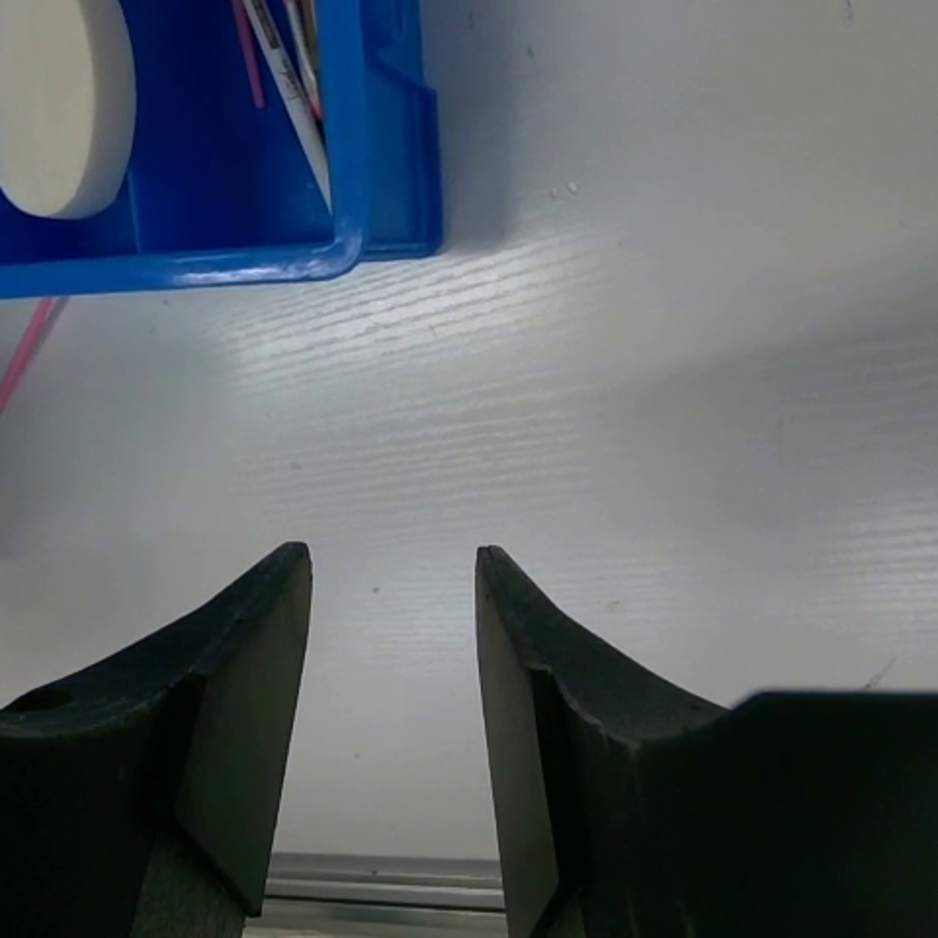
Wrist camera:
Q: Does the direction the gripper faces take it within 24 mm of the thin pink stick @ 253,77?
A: no
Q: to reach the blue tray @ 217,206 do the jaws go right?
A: no
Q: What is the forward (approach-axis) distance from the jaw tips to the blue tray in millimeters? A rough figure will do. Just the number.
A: 170
